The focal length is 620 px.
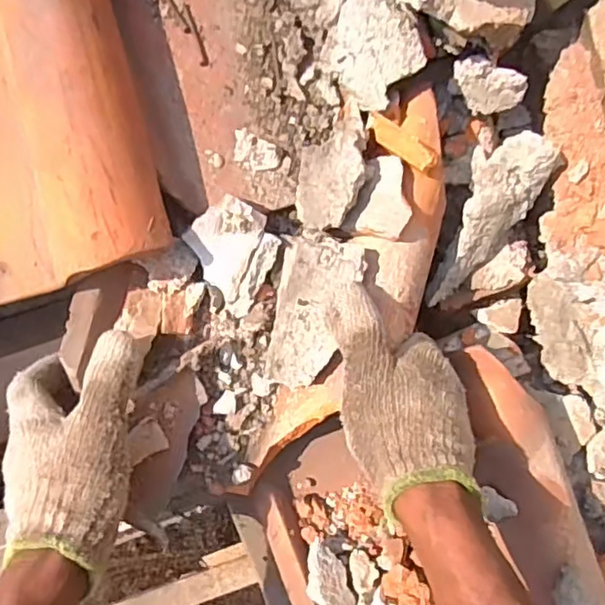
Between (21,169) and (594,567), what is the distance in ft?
1.56

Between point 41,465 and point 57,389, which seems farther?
point 57,389

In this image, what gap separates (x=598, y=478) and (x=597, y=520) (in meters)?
0.03

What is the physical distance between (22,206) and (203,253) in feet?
0.37

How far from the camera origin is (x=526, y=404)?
0.43 meters

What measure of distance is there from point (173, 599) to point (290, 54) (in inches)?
37.84

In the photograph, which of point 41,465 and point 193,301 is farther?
point 193,301

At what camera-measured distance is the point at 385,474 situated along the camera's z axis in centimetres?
34.0

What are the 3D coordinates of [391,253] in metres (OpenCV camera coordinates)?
(0.058, -0.030, 0.406)

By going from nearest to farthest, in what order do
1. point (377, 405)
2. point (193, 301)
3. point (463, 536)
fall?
point (463, 536) → point (377, 405) → point (193, 301)

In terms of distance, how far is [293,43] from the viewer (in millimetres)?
420

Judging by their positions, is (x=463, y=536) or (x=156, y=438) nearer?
(x=463, y=536)

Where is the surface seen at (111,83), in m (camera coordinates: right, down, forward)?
(-0.108, -0.121, 0.362)

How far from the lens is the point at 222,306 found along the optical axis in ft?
1.38

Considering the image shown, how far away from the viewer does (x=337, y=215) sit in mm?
387

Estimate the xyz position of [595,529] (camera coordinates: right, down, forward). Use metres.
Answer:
(0.241, 0.188, 0.491)

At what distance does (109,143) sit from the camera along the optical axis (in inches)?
13.97

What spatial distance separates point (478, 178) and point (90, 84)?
0.26 meters

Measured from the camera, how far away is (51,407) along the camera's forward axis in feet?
1.18

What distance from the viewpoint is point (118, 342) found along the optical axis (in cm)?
36.2

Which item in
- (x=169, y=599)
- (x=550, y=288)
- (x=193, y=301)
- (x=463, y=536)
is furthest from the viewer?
(x=169, y=599)

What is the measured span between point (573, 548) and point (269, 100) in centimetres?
37.2

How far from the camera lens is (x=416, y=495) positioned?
0.33 metres
